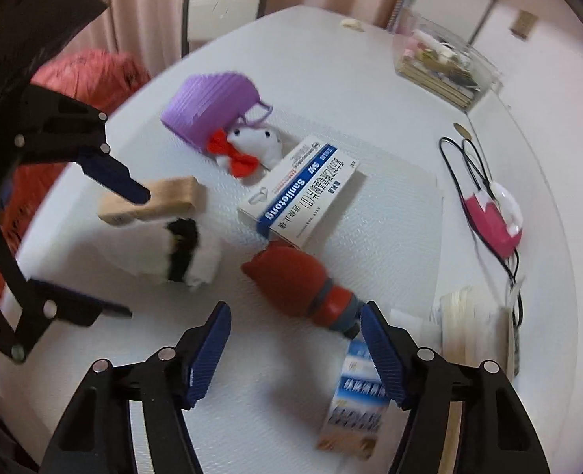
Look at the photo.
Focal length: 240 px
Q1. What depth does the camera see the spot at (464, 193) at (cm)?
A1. 26.3 cm

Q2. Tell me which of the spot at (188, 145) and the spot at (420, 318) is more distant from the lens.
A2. the spot at (188, 145)

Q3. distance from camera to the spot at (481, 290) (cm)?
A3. 20.2 cm

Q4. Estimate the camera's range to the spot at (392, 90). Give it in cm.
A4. 35.5 cm

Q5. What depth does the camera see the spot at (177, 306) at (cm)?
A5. 15.3 cm

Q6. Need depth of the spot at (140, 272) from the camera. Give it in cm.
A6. 13.5 cm

